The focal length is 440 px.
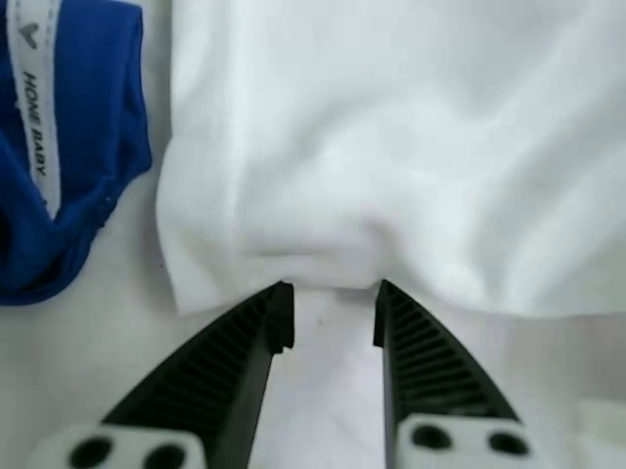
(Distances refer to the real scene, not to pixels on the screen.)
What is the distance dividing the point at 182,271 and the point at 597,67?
0.442 ft

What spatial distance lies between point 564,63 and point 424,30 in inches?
1.55

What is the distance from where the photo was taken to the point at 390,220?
13.7 centimetres

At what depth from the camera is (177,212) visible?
0.136m

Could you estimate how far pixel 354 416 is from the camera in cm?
14.4

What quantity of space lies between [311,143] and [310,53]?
2.6 centimetres

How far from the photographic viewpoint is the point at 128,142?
12.7cm

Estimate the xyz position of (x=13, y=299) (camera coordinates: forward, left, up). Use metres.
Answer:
(0.115, 0.078, -0.016)

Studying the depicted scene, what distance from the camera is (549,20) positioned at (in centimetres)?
11.9

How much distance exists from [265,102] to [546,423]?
0.438 feet

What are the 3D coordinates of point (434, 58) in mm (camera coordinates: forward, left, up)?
(124, -34, 50)

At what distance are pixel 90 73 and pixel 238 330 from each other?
7.7 cm

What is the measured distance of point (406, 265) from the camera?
14.1cm

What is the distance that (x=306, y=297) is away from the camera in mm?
141

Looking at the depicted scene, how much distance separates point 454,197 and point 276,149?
0.058m

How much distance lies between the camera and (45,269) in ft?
0.386

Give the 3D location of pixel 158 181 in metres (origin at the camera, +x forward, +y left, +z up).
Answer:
(0.137, 0.048, 0.017)

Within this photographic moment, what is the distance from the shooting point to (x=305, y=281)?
5.63 inches
